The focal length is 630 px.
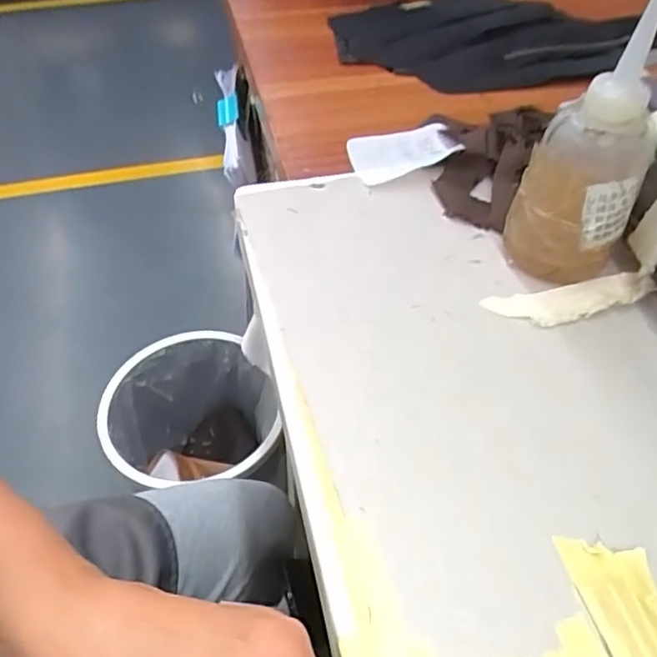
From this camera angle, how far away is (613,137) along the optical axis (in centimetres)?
33.5

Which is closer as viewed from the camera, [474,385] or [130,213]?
[474,385]

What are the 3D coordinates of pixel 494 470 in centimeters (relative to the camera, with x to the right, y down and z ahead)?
(8.2, 7.0, 30.9)

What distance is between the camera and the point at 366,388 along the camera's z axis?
336mm

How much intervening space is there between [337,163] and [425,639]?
33.6cm

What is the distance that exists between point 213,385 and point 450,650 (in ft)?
2.625

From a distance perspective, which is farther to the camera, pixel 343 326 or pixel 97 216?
pixel 97 216

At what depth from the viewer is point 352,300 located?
0.381m

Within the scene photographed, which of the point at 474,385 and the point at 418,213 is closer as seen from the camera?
the point at 474,385

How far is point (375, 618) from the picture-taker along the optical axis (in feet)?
0.857

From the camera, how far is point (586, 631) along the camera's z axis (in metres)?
0.259

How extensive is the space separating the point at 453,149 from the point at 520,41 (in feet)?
0.675

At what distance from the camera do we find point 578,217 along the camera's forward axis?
35.8 cm

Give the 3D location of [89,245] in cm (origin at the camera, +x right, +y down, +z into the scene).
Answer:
(-69.2, -24.0, 181.9)

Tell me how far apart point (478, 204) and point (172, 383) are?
686 millimetres

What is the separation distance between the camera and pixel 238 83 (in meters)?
0.731

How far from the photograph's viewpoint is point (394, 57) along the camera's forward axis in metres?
0.589

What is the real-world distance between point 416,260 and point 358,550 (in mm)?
195

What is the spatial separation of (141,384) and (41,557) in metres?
0.760

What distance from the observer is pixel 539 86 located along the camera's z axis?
56.1 cm

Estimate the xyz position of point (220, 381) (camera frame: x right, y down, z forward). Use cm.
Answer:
(-17.4, 8.5, 101.0)

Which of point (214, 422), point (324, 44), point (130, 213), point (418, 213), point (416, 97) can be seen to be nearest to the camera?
point (418, 213)

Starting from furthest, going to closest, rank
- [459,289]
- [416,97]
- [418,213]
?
[416,97] → [418,213] → [459,289]
